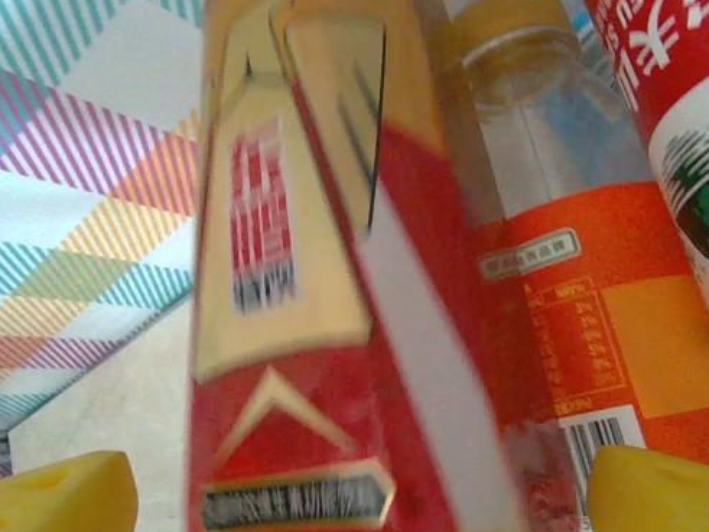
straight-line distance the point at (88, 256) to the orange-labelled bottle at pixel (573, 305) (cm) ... 50.4
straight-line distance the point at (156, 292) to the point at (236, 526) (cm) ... 58.7
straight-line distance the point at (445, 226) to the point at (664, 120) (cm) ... 4.9
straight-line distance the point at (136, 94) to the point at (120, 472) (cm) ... 34.6
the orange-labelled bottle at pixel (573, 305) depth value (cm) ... 12.7
